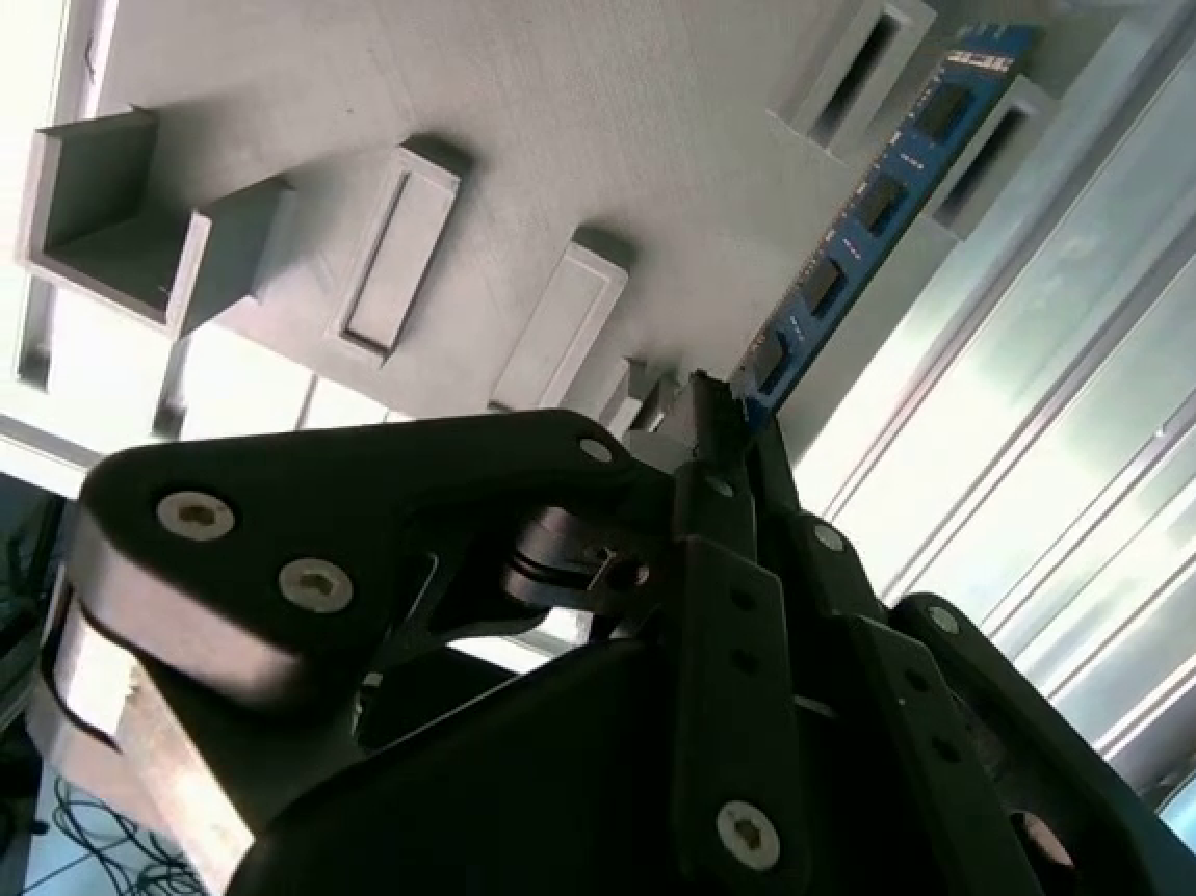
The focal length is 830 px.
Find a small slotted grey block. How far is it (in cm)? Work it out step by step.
Location: (419, 196)
Edge pixels: (364, 239), (428, 262)
Size in pixels = √((428 - 364)² + (262 - 239)²) = 68 px
Actual size ≈ 1.6 cm
Depth = focal length × actual size / size in pixels = 830 × 1.6 / 68 = 19.5 cm
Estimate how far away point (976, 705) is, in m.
0.113
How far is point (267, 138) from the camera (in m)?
0.206
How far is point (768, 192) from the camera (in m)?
0.213
